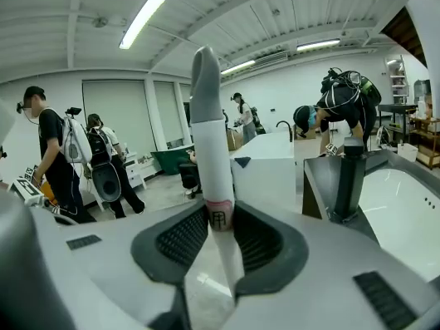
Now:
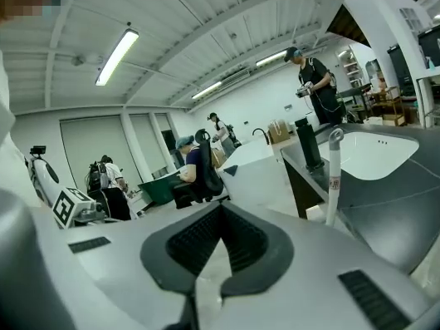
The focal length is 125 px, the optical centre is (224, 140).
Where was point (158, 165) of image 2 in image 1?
[175, 136]
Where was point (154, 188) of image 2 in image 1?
[165, 158]
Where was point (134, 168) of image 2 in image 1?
[151, 135]
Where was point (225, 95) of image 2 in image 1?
[257, 75]
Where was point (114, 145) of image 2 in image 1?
[134, 109]
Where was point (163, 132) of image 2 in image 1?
[186, 103]
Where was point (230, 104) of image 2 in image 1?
[261, 86]
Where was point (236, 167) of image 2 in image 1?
[248, 159]
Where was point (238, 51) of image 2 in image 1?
[279, 31]
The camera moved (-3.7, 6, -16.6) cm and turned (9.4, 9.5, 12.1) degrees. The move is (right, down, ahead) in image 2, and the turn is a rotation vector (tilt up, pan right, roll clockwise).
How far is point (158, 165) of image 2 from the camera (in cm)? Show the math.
Same point in image 1: (175, 136)
Lens distortion: small
Corrected for the turn = (175, 136) rotated by (-9.4, -9.5, -12.1) degrees = (151, 171)
Parallax in x = 151 - 158 = -7 px, too small to triangulate
Depth ≈ 357.5 cm
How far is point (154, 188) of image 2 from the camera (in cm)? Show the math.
Same point in image 1: (165, 158)
Lens distortion: too large to triangulate
Depth ≈ 246.9 cm
